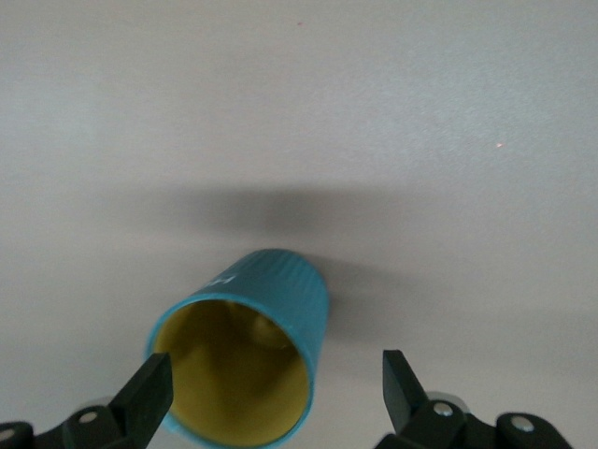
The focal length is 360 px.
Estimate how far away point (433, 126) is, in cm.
21.8
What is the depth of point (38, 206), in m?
0.277
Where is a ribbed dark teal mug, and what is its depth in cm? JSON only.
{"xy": [241, 340], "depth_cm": 25.4}
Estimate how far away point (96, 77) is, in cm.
25.0
